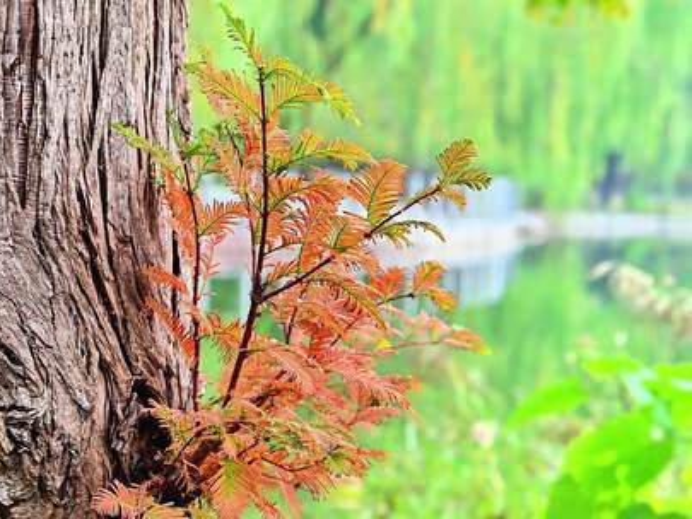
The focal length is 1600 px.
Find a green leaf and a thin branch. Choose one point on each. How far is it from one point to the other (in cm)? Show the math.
Green leaf: pixel (621, 453), depth ≈ 183.4 cm
Thin branch: pixel (260, 250), depth ≈ 135.1 cm
Gap in the image plane ≈ 48.1 cm
Depth gap = 183.4 − 135.1 = 48.3 cm
Straight-line distance = √(gap in the image plane² + depth gap²) = √(48.1² + 48.3²) = 68.2 cm
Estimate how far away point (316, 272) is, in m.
1.37
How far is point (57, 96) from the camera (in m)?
1.41
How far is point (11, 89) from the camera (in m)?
1.39
